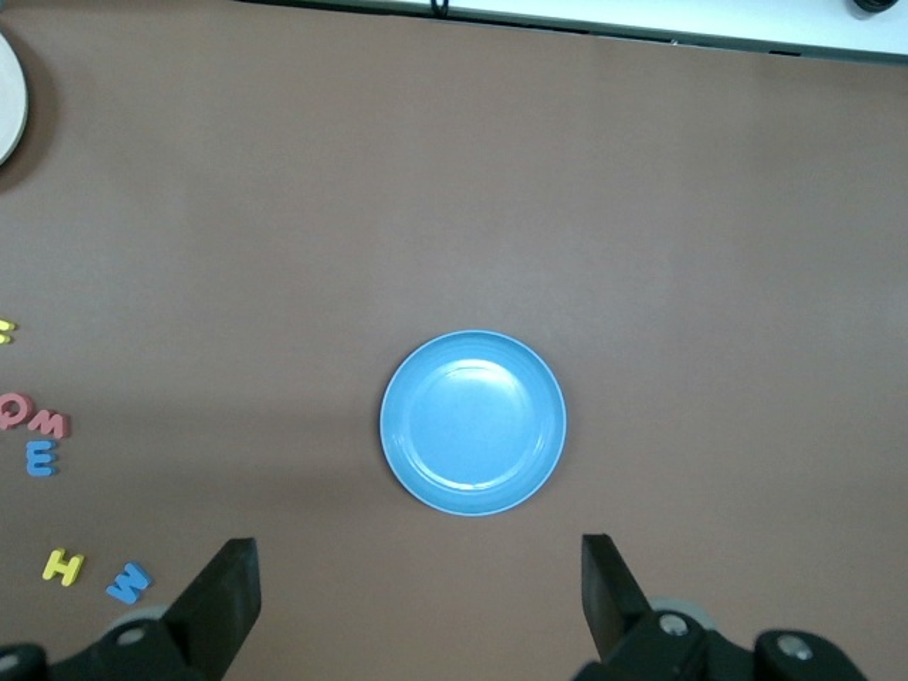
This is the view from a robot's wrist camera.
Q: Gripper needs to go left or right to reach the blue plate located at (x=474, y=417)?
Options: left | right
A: right
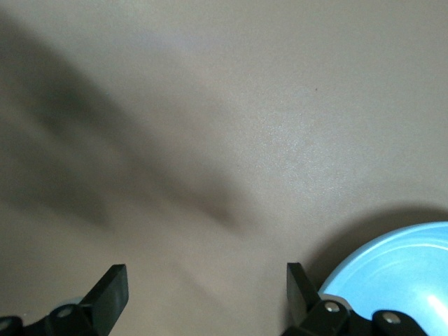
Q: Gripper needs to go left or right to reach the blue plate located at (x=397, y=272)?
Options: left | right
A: right
